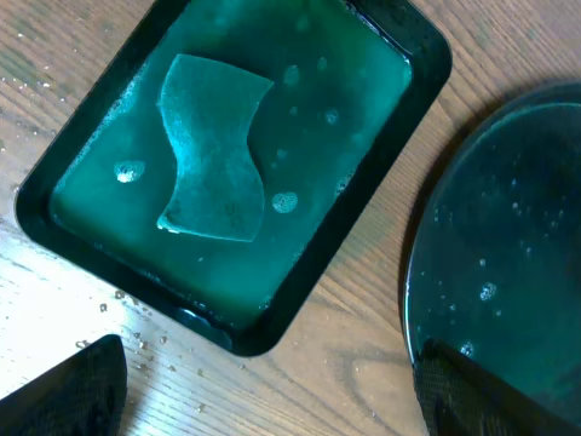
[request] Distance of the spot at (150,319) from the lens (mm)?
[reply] 282 mm
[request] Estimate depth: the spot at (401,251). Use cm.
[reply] 34.0 cm
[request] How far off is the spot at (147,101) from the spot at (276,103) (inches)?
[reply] 3.6 in
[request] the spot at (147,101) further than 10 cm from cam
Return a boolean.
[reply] True
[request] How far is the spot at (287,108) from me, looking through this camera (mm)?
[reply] 295 mm
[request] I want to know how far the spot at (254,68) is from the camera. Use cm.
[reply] 28.6 cm
